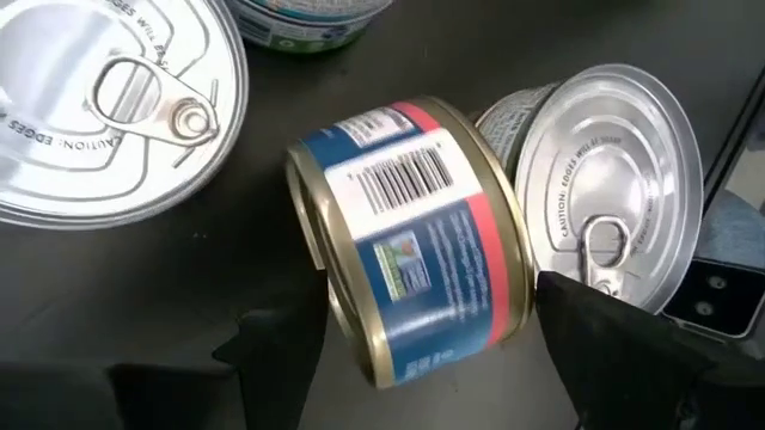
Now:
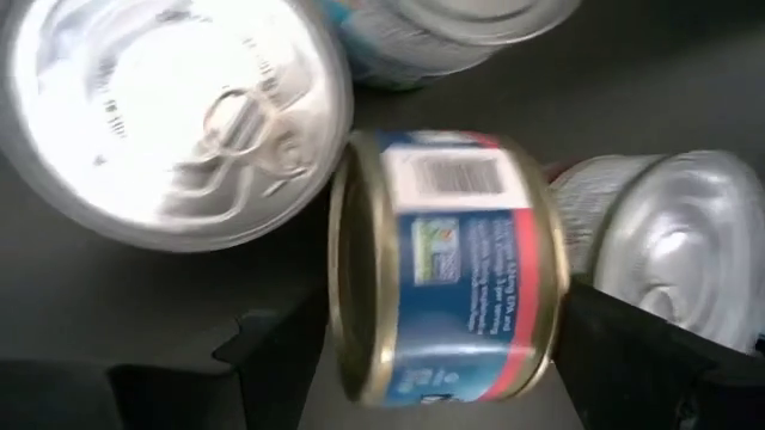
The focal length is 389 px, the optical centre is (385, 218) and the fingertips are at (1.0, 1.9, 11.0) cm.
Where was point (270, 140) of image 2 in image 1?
[168, 108]
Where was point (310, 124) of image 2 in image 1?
[209, 90]
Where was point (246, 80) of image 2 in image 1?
[131, 46]
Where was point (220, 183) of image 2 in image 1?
[118, 158]
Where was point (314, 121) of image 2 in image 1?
[213, 84]
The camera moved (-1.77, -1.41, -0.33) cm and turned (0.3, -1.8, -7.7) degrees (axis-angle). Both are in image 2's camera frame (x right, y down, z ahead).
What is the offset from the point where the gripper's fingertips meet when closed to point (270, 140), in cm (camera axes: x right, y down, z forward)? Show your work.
Same point in image 1: (168, 108)
Lens distortion: small
Corrected for the turn = (168, 108) rotated by (-0.3, 1.8, 7.7) degrees = (200, 85)
Parallax in x = 200 - 270 = -70 px
Pixels from centre = 200 - 385 = -185 px
Depth = (focal length * move right - pixels from centre * move ahead) / parallax = (389 * (-1.77) - (-185) * (-0.33)) / (-70) = (-688.53 - 61.05) / (-70) = -749.58 / (-70) = 10.7 cm
Right of the camera = (x - centre x) * depth / focal length = (270 - 385) * 10.7 / 389 = -3.2 cm
Down from the camera = (y - centre y) * depth / focal length = (140 - 218) * 10.7 / 389 = -2.1 cm
From the fingertips = (right, down, depth) - fingertips = (-3.2, -2.1, 10.7) - (1.0, 1.9, 11.0) = (-4.2, -4.0, -0.3) cm
Between the fingers? no
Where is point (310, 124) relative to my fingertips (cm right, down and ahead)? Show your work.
Same point in image 1: (209, 90)
Lens distortion: small
Corrected for the turn = (209, 90) rotated by (-0.3, 1.8, 7.7) degrees = (242, 73)
Parallax in x = 242 - 310 = -68 px
Pixels from centre = 242 - 385 = -143 px
Depth = (focal length * move right - pixels from centre * move ahead) / parallax = (389 * (-1.77) - (-143) * (-0.33)) / (-68) = (-688.53 - 47.19) / (-68) = -735.72 / (-68) = 10.8 cm
Right of the camera = (x - centre x) * depth / focal length = (310 - 385) * 10.8 / 389 = -2.1 cm
Down from the camera = (y - centre y) * depth / focal length = (124 - 218) * 10.8 / 389 = -2.6 cm
From the fingertips = (right, down, depth) - fingertips = (-2.1, -2.6, 10.8) - (1.0, 1.9, 11.0) = (-3.1, -4.5, -0.2) cm
Between the fingers? no
